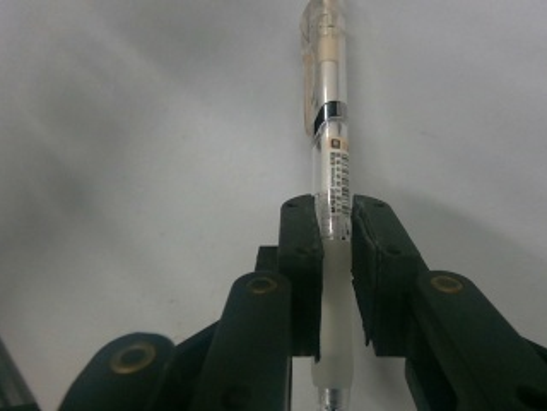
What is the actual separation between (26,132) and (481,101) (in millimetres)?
227

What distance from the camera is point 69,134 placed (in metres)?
0.199

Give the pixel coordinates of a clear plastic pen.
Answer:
[327, 129]

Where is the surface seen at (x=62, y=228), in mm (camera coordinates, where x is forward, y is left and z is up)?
(191, 104, -11)

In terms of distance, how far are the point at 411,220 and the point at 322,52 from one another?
6.0cm

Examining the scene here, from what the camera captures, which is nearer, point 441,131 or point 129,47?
point 441,131

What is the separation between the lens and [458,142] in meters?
0.115

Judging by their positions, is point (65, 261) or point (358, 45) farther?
point (65, 261)

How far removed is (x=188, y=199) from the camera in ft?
0.522

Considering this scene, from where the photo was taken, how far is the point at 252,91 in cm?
15.3

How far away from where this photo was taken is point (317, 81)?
113 millimetres

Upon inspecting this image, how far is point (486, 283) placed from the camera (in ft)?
0.350

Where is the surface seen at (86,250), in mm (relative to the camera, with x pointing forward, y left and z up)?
(182, 88, -21)

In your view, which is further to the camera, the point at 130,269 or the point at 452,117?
the point at 130,269

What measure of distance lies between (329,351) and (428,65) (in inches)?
3.86

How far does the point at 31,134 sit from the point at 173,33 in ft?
0.335

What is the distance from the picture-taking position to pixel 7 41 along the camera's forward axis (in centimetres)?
23.5

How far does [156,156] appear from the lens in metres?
0.170
